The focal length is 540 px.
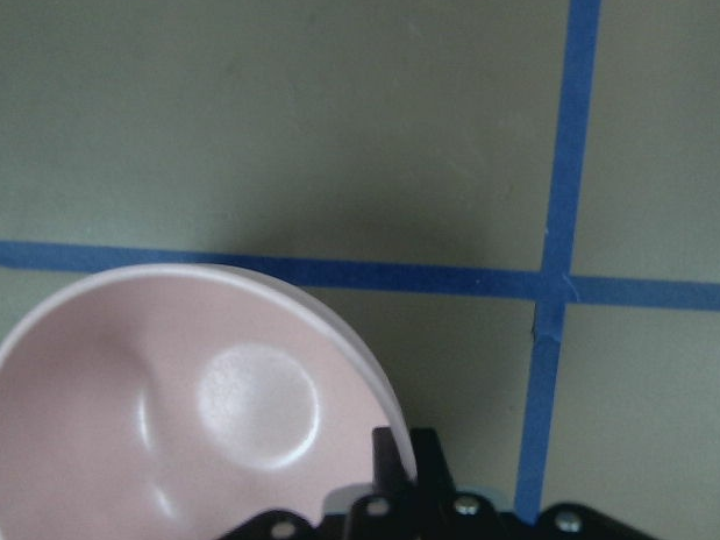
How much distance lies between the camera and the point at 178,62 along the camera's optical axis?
6.98 inches

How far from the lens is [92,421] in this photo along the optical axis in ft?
0.586

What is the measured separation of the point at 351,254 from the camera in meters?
0.186

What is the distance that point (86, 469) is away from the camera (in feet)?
0.583

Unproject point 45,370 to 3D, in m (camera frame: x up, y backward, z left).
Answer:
(-0.030, -0.159, 0.092)

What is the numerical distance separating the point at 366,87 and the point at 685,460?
174 millimetres

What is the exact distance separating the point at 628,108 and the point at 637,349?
8.2 cm

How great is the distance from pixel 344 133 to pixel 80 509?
149 mm

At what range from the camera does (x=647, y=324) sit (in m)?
0.186

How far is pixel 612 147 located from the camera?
176 millimetres

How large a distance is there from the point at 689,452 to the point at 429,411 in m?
0.095

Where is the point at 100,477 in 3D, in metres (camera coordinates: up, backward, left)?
(-0.069, -0.180, 0.086)

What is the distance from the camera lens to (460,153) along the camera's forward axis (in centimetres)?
17.8

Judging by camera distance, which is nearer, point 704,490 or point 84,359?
point 84,359

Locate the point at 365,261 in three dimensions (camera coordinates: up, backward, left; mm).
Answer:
(3, -186, -2)

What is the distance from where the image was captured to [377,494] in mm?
118

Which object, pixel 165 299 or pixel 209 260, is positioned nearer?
pixel 165 299

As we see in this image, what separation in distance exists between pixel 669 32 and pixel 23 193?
8.69 inches

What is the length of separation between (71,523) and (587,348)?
18.0cm

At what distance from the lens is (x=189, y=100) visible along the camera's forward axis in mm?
179
